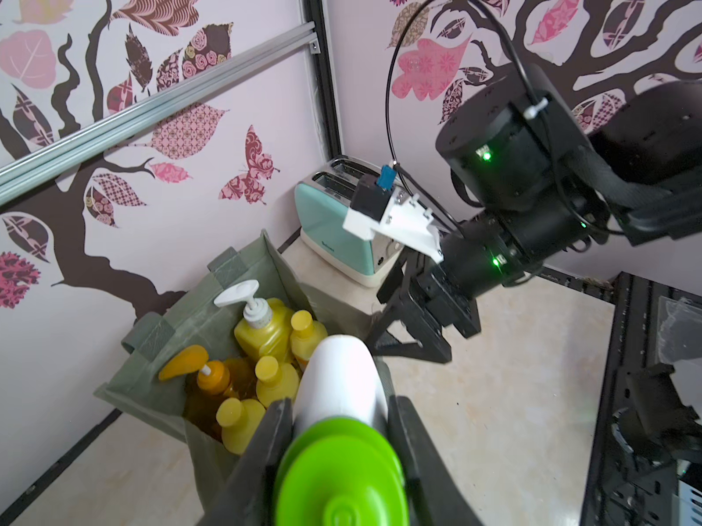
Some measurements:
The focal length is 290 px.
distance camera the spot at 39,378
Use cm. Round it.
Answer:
47 centimeters from the camera.
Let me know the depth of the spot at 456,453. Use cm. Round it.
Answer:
Roughly 48 centimeters.
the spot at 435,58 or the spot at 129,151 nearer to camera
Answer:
Going with the spot at 129,151.
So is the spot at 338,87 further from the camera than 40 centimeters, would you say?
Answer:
Yes.
